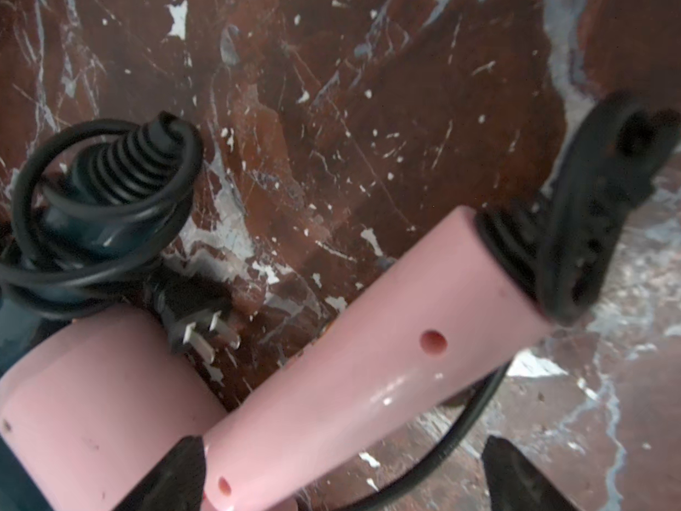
**Question:** Is pixel [349, 221] further away from the camera than pixel [479, 51]?
**Answer:** Yes.

**Question:** camera to pixel [592, 369] distance pls
Report lengths in cm.
**Answer:** Maybe 11.0 cm.

**Question:** How far off is pixel [312, 10] from whoever took this picture? Report lengths in cm.
**Answer:** Depth: 10.9 cm.

**Question:** What's the spatial distance between pixel [479, 51] and pixel [312, 10]? Report lengths in cm.
**Answer:** Close to 5.1 cm.

**Question:** does the camera sit more than 27 cm from pixel [148, 5]
**Answer:** No.

